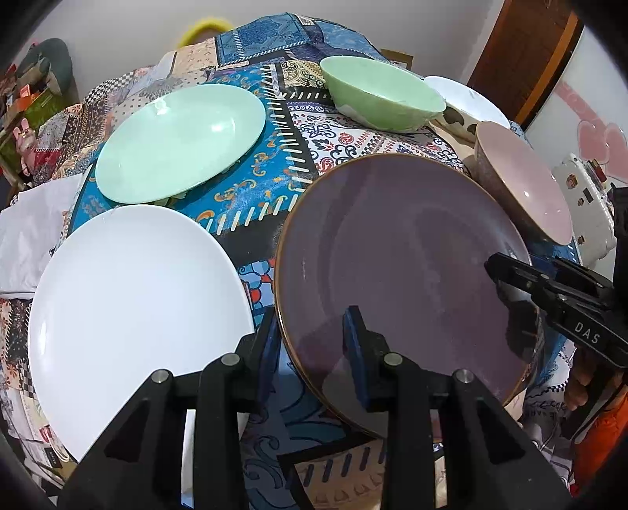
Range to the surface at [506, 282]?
132 mm.
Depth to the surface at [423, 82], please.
228 mm from the camera.
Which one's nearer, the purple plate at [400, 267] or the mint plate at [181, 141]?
The purple plate is nearer.
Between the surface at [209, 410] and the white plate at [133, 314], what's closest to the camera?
The closer one is the surface at [209, 410].
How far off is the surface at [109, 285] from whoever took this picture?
It's 121 mm away.
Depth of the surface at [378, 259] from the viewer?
142 mm.
